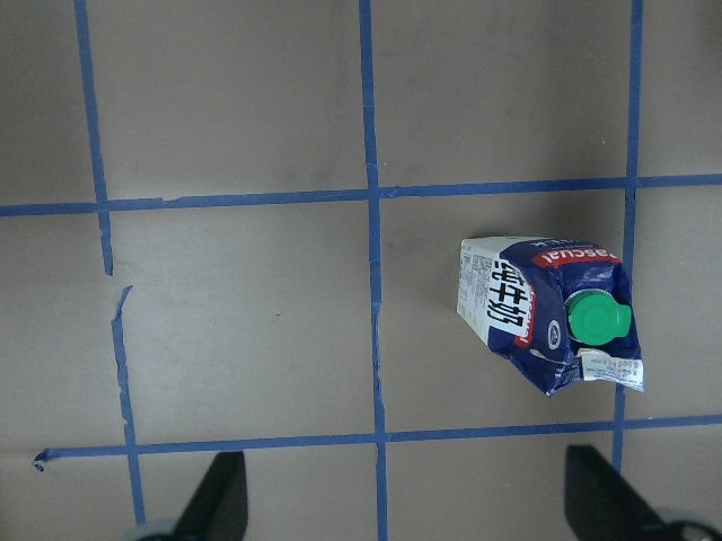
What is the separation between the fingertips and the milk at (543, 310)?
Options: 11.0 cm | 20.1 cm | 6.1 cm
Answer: 20.1 cm
